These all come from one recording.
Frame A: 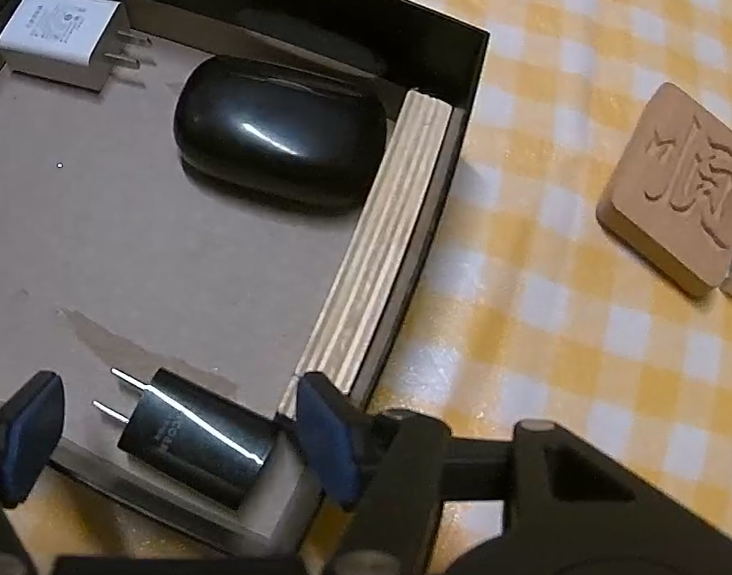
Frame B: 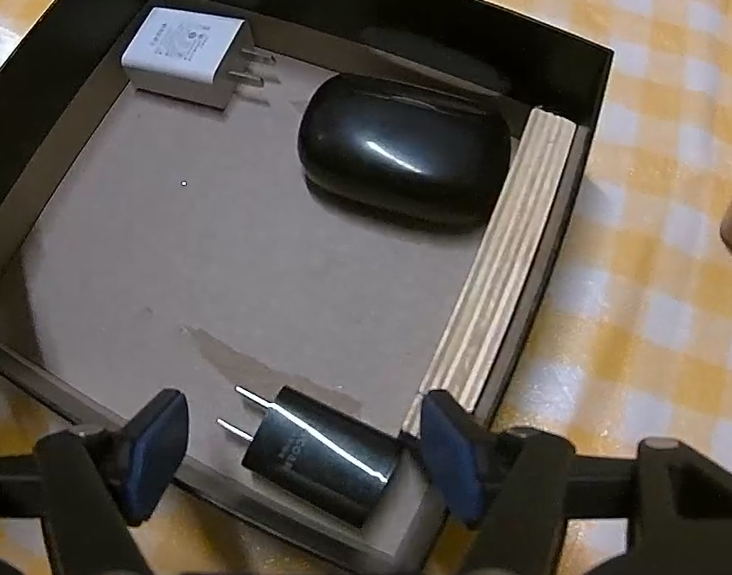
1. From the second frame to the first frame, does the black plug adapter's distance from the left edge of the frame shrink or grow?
Shrink
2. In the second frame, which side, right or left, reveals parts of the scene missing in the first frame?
Left
